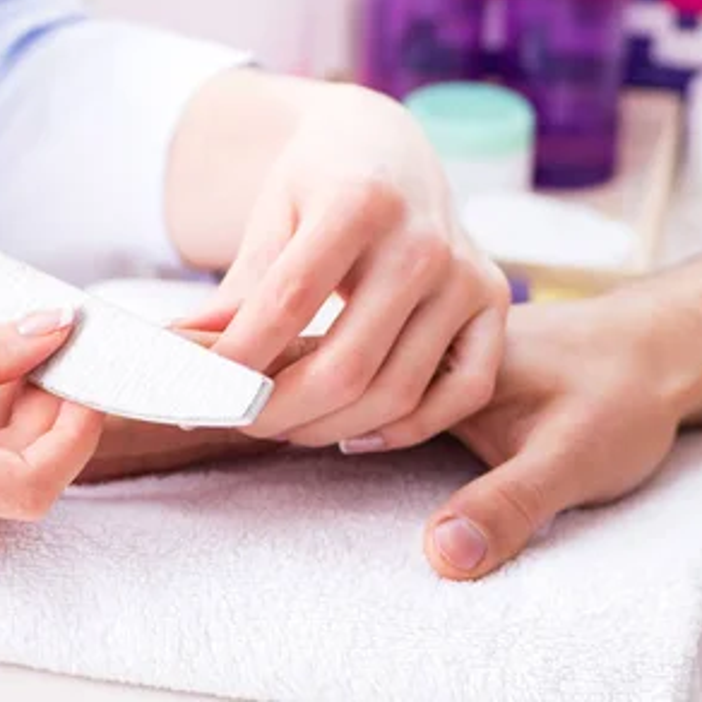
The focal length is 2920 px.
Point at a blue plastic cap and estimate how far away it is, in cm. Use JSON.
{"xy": [474, 119], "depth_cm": 144.4}
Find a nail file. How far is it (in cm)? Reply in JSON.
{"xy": [94, 344], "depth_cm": 108.2}
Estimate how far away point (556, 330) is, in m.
1.204
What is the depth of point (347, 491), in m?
1.155
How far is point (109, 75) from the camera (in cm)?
136.4
